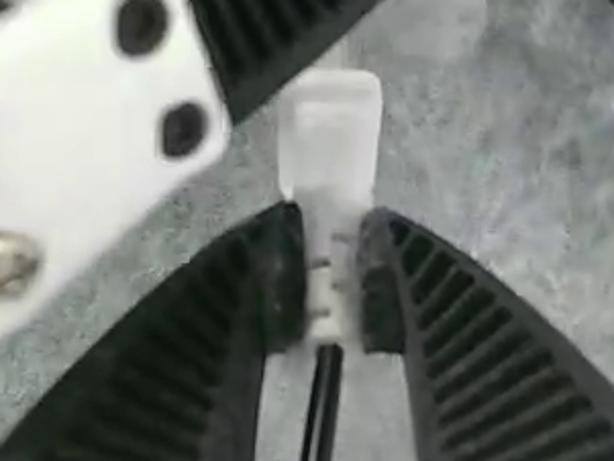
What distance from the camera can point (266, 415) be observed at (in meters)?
0.27

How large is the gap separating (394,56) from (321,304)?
13.2 centimetres

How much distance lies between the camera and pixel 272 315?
5.06 inches

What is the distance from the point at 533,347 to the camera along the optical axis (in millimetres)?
108

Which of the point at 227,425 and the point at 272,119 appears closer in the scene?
the point at 227,425

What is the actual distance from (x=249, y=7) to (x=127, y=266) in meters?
0.17

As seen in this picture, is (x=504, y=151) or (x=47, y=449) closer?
(x=47, y=449)

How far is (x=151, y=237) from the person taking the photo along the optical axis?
264 mm

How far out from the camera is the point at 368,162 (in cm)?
15.1

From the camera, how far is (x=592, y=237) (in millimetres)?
266

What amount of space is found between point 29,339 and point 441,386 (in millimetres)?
184

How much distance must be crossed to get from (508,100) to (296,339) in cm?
14.9

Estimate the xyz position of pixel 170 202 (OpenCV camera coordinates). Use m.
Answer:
(-0.038, -0.008, 0.263)

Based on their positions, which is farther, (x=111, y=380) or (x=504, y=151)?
(x=504, y=151)

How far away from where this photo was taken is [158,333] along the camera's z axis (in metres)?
0.11

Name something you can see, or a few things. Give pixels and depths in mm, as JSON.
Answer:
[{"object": "small white plug", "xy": [335, 135], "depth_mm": 149}]

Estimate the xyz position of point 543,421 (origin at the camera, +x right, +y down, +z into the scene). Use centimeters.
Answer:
(2.5, 2.1, 9.8)

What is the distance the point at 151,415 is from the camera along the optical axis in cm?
10.3
